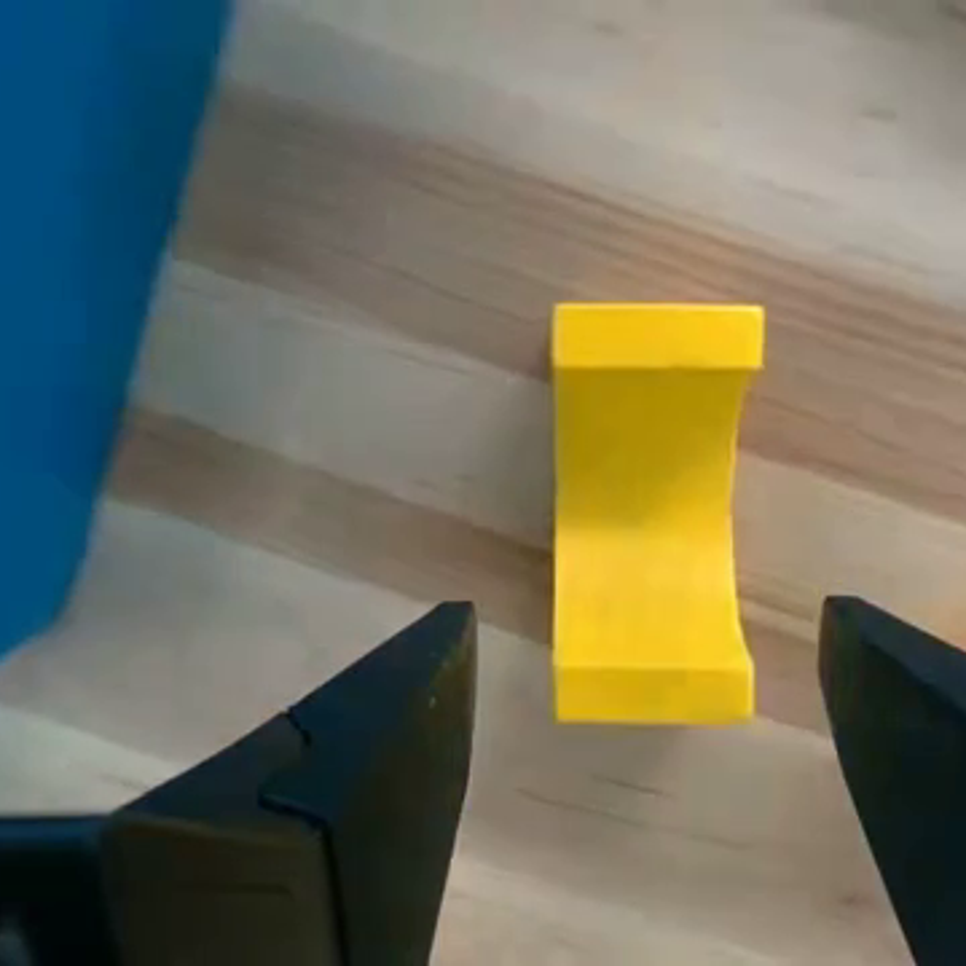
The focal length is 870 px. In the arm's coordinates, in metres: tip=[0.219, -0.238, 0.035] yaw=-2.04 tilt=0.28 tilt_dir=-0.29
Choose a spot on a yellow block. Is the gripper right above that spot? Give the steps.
Yellow block: at (650, 511)
Spot straight below the gripper: (647, 587)
Offset right in the image ≈ 0.000 m
Offset up in the image ≈ 0.011 m
Image right, in the arm's axes = (cos(yaw), sin(yaw)) = (cos(-2.04), sin(-2.04)) = (-0.452, -0.892)
Image up, in the arm's axes = (-sin(yaw), cos(yaw)) = (0.892, -0.452)
Move = offset right × image right + offset up × image up = 0.000 × (-0.452, -0.892) + 0.011 × (0.892, -0.452) = (0.010, -0.005) m
Goal = tip + move = (0.219, -0.238) + (0.010, -0.005) = (0.229, -0.243) m
Length of the move = √(0.010² + (-0.005)²) = 0.011 m
Lined up (within 0.02 m)? 0.011 < 0.02, so yes
